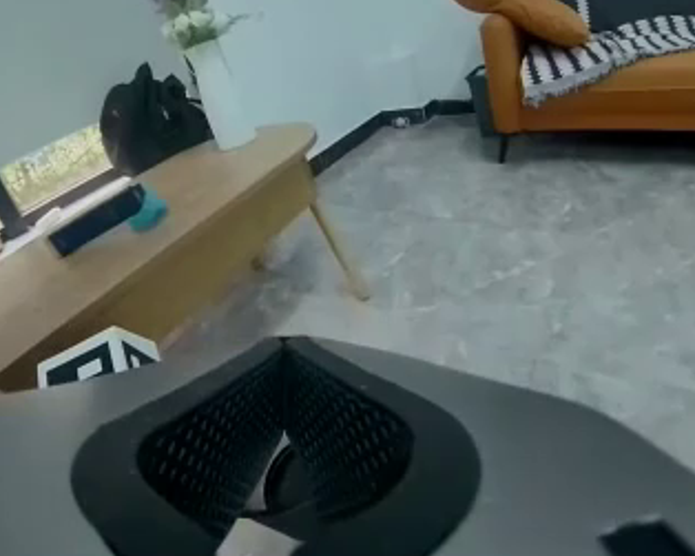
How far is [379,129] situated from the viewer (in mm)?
1849

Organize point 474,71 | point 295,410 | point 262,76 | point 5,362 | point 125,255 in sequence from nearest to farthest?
point 295,410 < point 5,362 < point 125,255 < point 262,76 < point 474,71

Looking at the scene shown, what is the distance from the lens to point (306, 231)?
1.20 meters

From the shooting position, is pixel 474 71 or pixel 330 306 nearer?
pixel 330 306

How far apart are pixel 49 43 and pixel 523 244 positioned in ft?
5.27

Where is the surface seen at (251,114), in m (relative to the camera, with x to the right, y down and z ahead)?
(-0.371, -0.629, 1.152)

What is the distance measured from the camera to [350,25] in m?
1.44

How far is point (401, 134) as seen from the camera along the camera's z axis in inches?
66.95

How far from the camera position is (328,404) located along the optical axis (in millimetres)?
98

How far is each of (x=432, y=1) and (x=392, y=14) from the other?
0.774 ft

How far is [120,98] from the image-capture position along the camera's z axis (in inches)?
30.91

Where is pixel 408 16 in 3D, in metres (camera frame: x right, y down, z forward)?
(0.379, -1.327, 1.404)

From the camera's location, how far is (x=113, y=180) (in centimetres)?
105.9

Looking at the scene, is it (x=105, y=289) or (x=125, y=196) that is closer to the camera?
(x=105, y=289)

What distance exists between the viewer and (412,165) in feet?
4.55

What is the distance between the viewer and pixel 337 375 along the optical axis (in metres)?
0.10

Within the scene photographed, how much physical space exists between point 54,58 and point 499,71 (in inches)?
59.81

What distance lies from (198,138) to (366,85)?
3.739 feet

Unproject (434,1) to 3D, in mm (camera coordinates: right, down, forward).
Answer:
(504, -1325, 1288)

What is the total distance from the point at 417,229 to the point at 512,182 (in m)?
0.39

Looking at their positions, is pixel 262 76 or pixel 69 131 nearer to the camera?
pixel 69 131

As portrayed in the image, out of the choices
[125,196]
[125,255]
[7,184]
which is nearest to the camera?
[125,255]

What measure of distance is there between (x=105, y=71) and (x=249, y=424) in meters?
1.34
